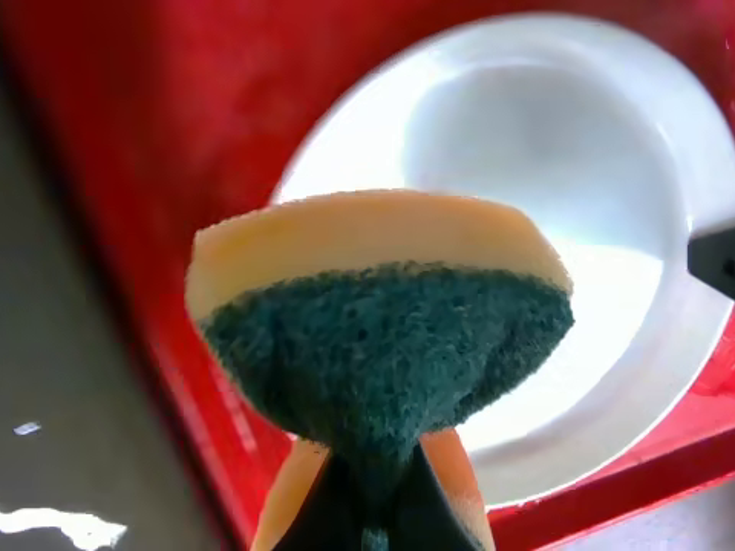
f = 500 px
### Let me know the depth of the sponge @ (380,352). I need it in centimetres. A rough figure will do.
7 cm

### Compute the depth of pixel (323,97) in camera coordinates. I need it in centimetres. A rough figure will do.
16 cm

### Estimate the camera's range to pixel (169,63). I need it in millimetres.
148 mm

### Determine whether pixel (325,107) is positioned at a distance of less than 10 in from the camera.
yes

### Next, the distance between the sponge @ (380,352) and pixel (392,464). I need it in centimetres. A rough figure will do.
2 cm

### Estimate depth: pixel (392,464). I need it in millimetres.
74 mm

